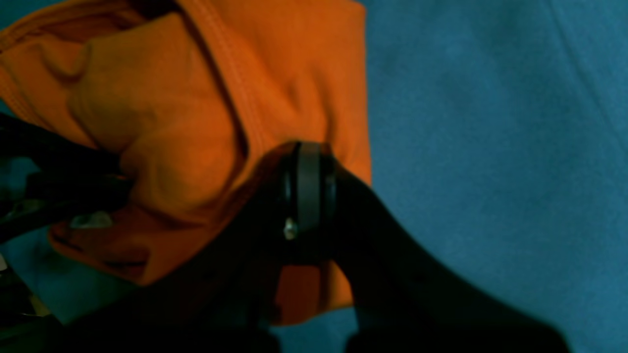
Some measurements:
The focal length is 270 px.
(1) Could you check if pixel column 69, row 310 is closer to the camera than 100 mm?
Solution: No.
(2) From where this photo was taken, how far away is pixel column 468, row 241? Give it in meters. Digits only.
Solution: 0.13
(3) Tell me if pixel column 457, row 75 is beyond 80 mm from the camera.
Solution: Yes.
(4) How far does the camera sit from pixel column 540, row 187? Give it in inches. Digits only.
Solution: 5
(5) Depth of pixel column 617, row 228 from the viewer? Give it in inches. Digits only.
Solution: 5
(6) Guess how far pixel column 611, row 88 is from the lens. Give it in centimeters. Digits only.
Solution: 12
